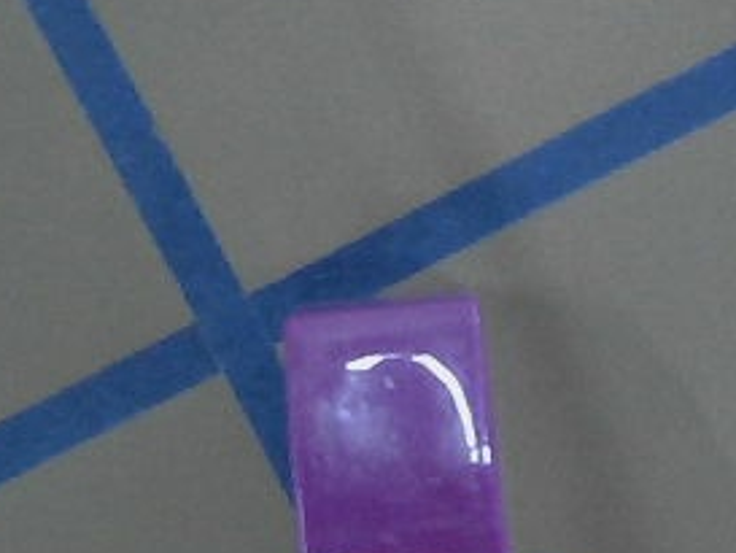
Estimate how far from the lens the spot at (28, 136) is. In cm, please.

21.7

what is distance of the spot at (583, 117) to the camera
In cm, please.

21.1

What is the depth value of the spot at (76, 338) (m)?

0.219

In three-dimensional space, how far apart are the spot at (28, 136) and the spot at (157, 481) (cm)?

6.5

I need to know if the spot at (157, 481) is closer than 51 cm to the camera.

Yes

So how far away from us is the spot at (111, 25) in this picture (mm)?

214

